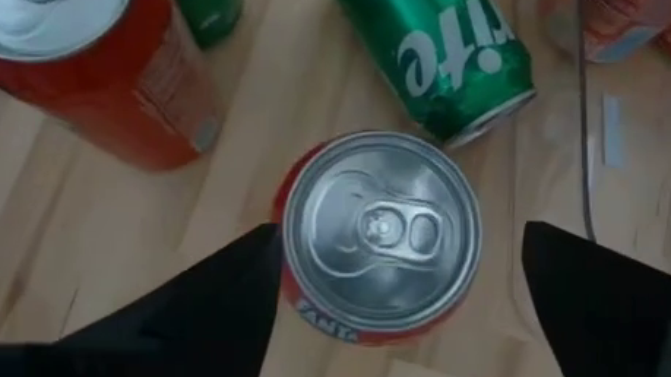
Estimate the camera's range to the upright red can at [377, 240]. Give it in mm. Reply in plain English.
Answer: I'd estimate 126 mm.
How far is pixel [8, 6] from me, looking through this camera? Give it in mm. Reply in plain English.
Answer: About 135 mm from the camera.
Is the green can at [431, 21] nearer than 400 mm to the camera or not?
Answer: Yes
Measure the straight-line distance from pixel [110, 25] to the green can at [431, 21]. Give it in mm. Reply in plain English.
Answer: I'd say 132 mm.
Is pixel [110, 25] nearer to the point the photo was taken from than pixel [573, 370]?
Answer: No
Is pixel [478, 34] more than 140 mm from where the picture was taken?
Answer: Yes
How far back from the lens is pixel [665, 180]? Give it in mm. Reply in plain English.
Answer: About 262 mm from the camera.
